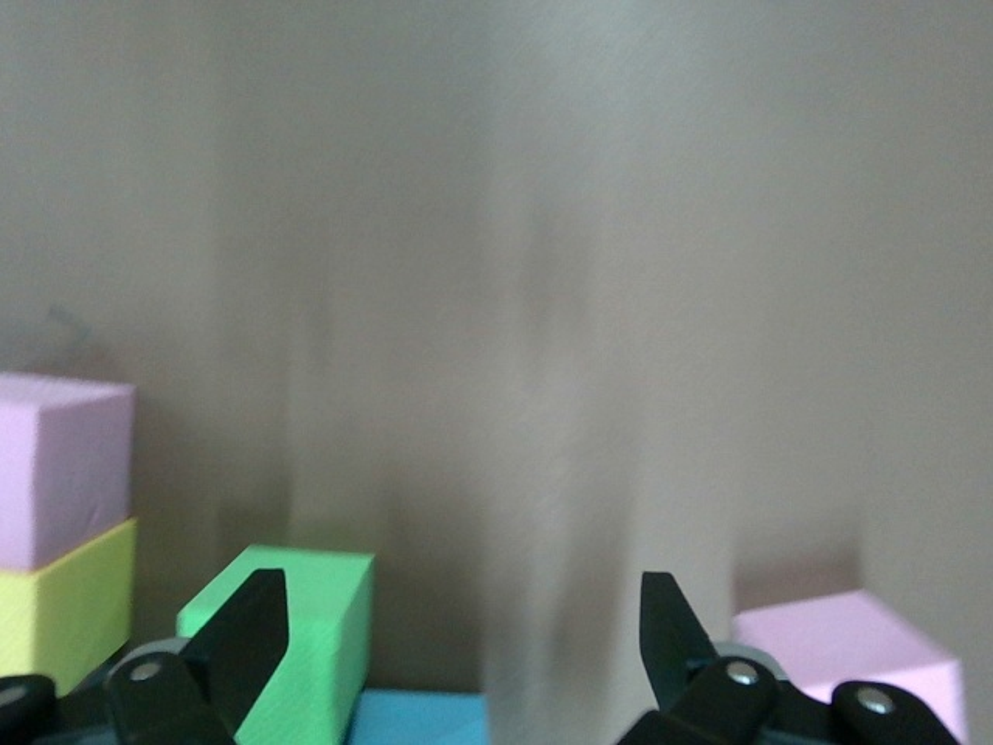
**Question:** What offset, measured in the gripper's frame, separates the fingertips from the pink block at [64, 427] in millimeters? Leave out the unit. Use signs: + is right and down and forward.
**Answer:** [-158, -38, 68]

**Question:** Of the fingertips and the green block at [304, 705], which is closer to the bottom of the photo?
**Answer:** the green block at [304, 705]

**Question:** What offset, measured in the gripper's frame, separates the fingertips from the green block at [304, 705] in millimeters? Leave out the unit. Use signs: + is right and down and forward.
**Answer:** [-63, 65, 53]

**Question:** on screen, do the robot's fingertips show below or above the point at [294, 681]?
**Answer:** above

